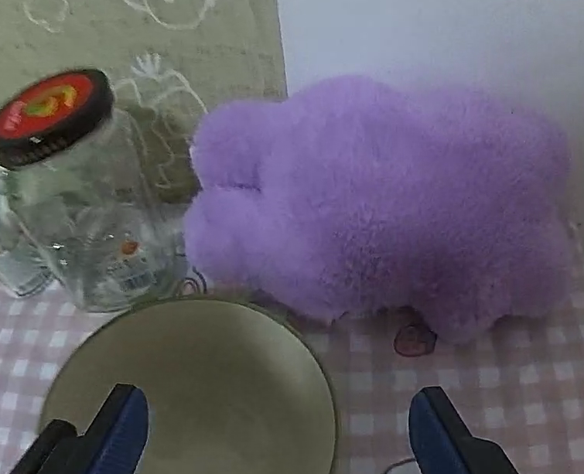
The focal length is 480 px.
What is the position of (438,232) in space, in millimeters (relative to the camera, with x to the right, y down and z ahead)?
(71, -3, 225)

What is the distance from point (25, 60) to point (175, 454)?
27.6 centimetres

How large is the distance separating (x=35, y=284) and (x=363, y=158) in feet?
0.80

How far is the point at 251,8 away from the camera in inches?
9.88

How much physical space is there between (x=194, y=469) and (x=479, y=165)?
199 mm

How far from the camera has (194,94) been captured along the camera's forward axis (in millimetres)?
299

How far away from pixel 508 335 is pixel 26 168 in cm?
27.9

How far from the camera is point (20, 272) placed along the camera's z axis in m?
0.29

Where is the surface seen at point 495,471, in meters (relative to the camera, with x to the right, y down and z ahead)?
(0.039, 0.044, 0.077)

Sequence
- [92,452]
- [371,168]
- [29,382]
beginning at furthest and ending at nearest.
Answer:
[29,382], [371,168], [92,452]

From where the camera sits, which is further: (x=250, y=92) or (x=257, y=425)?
(x=250, y=92)

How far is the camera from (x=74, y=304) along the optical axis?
0.956 feet

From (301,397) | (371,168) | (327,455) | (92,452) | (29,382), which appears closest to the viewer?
(92,452)

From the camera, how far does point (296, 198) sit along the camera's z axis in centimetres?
24.7

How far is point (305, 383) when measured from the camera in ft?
0.61

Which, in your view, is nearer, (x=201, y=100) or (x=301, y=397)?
(x=301, y=397)

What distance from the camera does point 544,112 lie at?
272 mm

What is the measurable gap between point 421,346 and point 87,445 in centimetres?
21.3

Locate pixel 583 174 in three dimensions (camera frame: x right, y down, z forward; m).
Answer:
(0.213, -0.049, 0.300)

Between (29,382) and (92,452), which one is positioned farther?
(29,382)

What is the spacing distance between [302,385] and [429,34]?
7.97 inches

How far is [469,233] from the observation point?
0.734 feet

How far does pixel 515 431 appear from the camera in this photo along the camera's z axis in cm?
22.0
